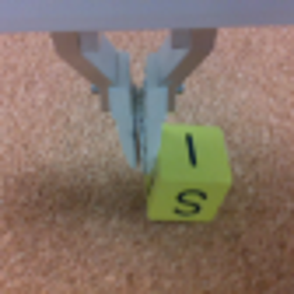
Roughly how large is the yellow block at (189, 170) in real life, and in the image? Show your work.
Actual size ≈ 4.5 cm
Opposite edges: (189, 127), (189, 218)
Apparent size = 218 - 127 = 91 px
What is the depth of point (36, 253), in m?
0.179
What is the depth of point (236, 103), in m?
0.253
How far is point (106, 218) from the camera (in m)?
0.193
